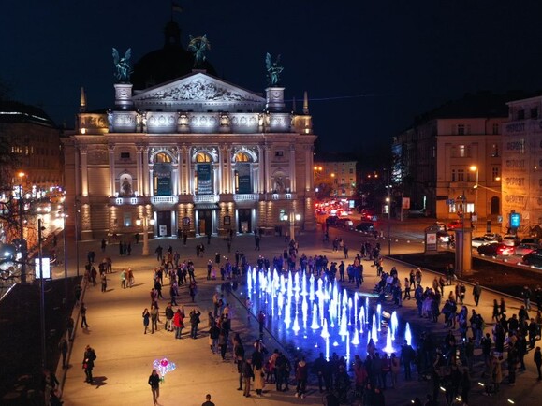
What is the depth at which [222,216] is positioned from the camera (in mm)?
70344

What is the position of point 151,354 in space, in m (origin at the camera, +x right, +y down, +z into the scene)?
(-4.85, 6.12, 24.57)

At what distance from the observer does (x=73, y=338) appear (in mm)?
26797

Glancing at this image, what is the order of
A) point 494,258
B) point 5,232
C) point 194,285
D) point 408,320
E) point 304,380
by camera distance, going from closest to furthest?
point 304,380 → point 5,232 → point 408,320 → point 194,285 → point 494,258

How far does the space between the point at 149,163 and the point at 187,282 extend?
1224 inches

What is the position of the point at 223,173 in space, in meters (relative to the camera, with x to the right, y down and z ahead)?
(-5.55, -3.43, 70.59)

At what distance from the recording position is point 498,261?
4376 cm

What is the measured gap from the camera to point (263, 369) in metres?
20.9

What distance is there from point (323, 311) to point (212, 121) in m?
43.1

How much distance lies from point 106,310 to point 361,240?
33901 mm

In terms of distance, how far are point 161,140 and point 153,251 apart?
613 inches

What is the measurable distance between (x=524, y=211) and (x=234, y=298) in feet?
128

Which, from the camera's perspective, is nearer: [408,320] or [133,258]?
[408,320]

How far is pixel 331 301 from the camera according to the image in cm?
3326

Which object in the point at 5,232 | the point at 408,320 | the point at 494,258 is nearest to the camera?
the point at 5,232

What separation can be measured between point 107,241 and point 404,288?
4061cm

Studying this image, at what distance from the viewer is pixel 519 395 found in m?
19.1

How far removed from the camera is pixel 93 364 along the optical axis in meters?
21.5

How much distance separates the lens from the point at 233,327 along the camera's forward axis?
2856 cm

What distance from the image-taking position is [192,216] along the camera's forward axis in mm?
69549

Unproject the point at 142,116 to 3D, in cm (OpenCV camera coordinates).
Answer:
(-1443, -974, 6833)

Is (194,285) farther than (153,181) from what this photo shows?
No

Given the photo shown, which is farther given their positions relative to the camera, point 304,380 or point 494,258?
point 494,258
